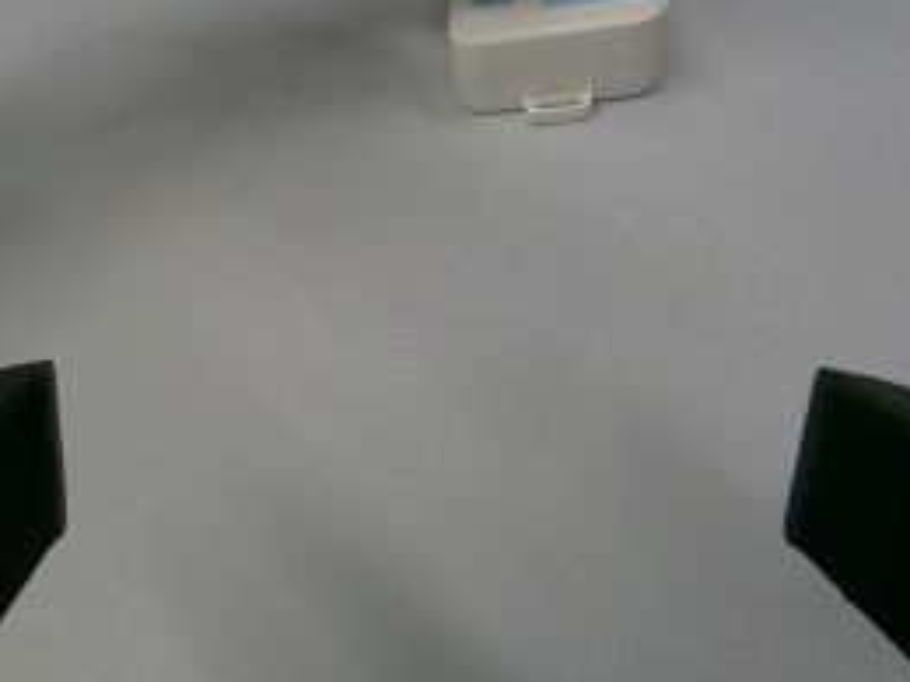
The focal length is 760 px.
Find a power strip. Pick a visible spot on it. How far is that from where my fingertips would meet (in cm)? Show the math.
Where the fingertips would meet: pixel (405, 372), depth: about 11.2 cm
Power strip: pixel (554, 40), depth: about 24.2 cm
Forward = object depth - fingertip depth = 24.2 - 11.2 = 13.0 cm
Right of the fingertips: about 5.8 cm
Down from the fingertips: about -9.8 cm
Total distance = sqrt(forward^2 + right^2 + down^2) = sqrt(13.0^2 + 5.8^2 + (-9.8)^2) = 17.3 cm
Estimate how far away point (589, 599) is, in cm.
15.7
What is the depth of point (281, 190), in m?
0.269
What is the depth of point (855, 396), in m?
0.082
